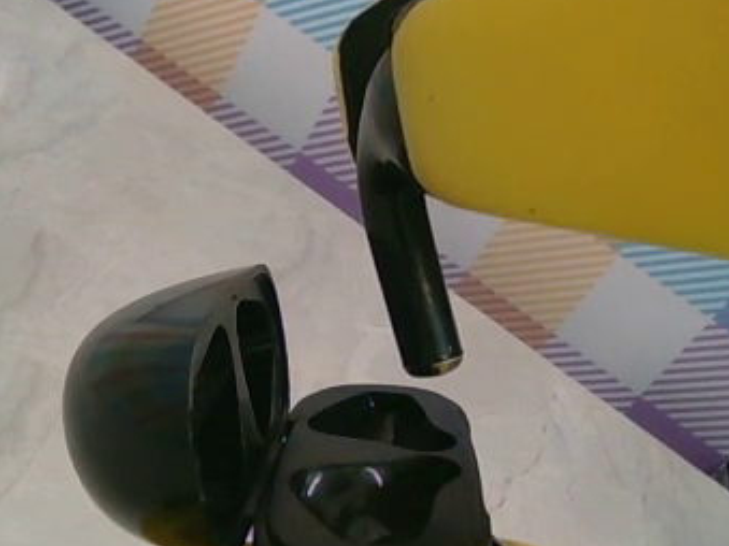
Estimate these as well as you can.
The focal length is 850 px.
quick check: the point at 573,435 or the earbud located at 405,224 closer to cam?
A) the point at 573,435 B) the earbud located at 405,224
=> B) the earbud located at 405,224
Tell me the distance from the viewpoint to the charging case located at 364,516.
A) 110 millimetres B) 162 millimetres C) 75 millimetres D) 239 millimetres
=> C) 75 millimetres
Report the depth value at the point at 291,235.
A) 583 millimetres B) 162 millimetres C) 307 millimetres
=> A) 583 millimetres
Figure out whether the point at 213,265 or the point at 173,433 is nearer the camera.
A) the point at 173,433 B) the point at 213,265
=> A) the point at 173,433
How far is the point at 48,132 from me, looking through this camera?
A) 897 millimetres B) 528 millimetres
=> B) 528 millimetres
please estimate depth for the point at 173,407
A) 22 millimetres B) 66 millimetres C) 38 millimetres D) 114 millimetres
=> B) 66 millimetres
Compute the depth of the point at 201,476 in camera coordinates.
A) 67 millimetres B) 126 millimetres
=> A) 67 millimetres
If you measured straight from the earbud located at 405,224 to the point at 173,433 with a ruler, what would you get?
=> 29 millimetres
